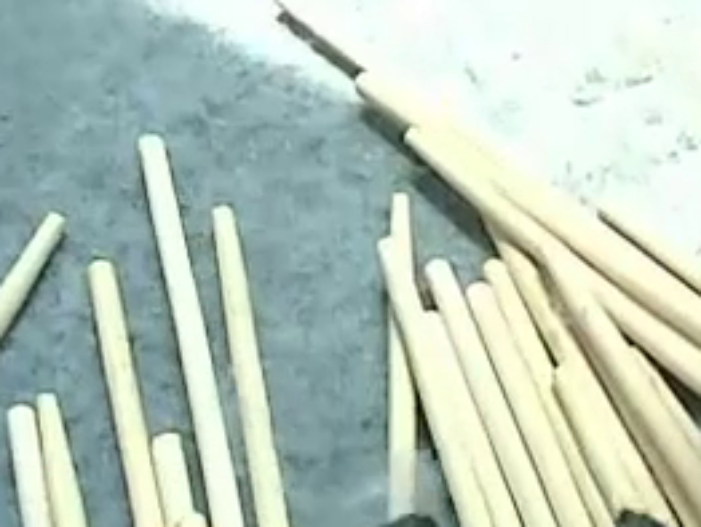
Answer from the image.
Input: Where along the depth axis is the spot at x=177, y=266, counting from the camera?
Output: 25.9 cm
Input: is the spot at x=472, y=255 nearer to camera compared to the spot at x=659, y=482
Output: No
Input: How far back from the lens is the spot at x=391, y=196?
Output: 26.3 cm
